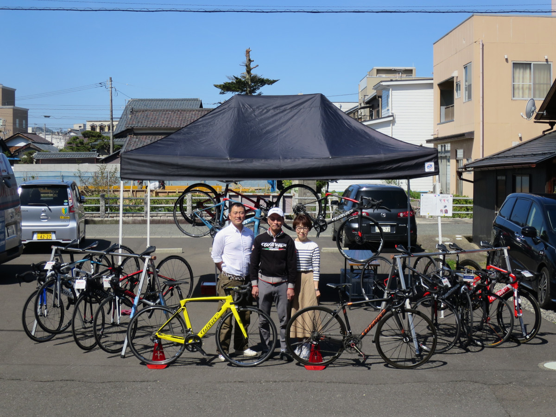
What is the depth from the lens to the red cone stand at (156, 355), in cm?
584.4
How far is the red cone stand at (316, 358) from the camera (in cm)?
585.9
